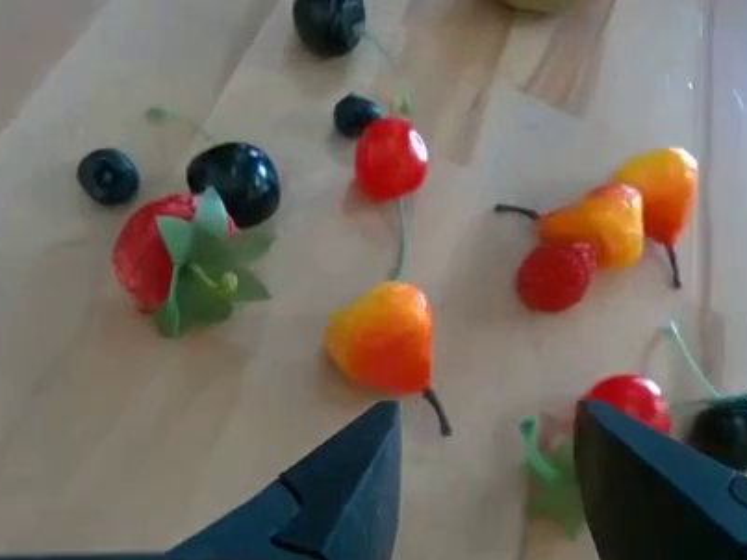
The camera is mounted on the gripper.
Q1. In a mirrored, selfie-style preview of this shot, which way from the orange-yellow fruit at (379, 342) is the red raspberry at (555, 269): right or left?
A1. left

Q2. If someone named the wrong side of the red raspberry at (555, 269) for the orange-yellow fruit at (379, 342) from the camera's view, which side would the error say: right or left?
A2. right

